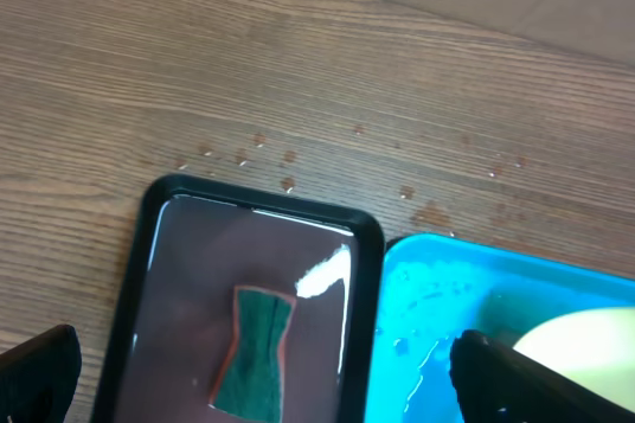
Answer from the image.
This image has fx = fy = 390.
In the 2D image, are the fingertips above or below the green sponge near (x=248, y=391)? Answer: Above.
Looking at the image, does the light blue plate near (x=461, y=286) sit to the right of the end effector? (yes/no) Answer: Yes.
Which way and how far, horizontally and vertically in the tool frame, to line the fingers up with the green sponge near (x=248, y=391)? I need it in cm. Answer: 1.3 centimeters to the left; 16.6 centimeters down.
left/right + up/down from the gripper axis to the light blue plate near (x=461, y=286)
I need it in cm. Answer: 17.1 centimeters to the right; 13.5 centimeters down.
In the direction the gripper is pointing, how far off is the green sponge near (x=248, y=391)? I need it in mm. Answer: Around 120 millimeters.
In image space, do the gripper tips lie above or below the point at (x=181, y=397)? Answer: Above.
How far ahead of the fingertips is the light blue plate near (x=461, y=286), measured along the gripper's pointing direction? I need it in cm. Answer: Around 20.1 centimeters.
